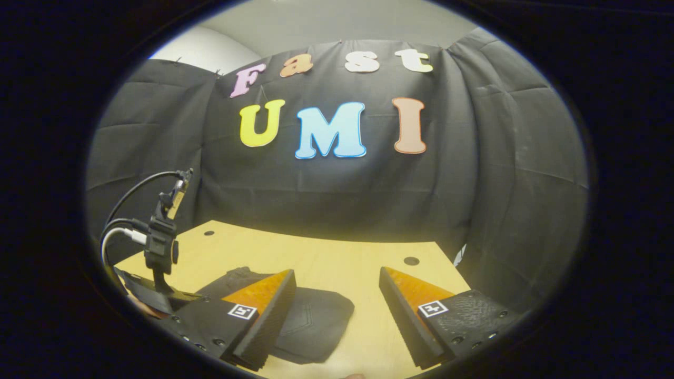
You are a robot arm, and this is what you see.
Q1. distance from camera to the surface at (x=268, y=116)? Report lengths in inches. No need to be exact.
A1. 32

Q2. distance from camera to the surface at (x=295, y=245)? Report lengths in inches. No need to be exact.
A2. 24

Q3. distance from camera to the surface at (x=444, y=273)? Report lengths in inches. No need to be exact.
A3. 15

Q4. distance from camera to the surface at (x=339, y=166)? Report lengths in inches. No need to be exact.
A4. 31

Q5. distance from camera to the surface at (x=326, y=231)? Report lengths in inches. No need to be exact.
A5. 33

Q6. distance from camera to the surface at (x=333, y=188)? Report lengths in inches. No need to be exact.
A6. 32

